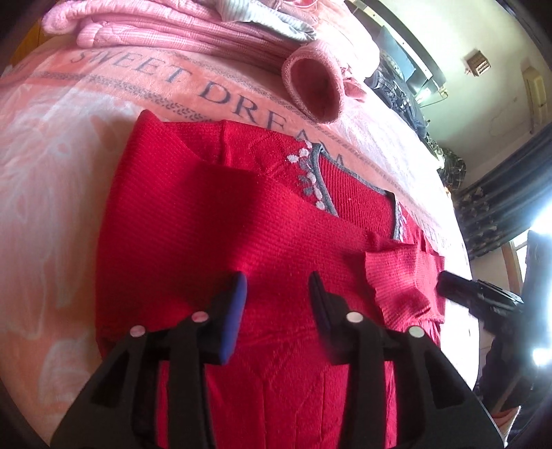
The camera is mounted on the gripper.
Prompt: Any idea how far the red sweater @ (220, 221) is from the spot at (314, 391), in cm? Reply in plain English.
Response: The vector from the red sweater @ (220, 221) to the spot at (314, 391) has a length of 13.7 centimeters.

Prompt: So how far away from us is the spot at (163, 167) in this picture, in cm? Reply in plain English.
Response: From the lens, the spot at (163, 167) is about 12.0 centimeters away.

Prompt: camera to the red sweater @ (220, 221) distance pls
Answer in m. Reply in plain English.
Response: In camera coordinates, the red sweater @ (220, 221) has a depth of 0.128 meters.

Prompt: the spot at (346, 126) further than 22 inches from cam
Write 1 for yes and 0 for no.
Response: 0

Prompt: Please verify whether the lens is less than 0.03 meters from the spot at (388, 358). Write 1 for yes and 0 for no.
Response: 0

